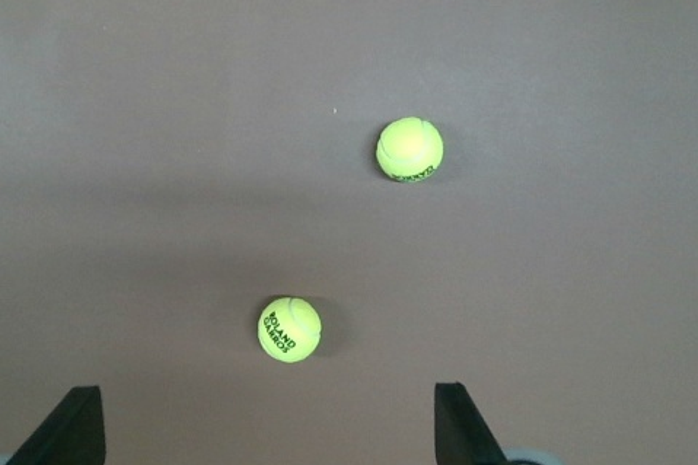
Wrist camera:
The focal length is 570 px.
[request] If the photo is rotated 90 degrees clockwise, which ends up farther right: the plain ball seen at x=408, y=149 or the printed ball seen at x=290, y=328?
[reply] The plain ball.
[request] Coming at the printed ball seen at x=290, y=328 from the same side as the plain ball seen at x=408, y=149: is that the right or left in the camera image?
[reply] Right.
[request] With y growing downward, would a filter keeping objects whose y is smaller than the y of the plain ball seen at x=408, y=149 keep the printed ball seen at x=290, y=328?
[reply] No.
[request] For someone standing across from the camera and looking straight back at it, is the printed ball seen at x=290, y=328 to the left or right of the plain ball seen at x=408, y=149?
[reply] Right.
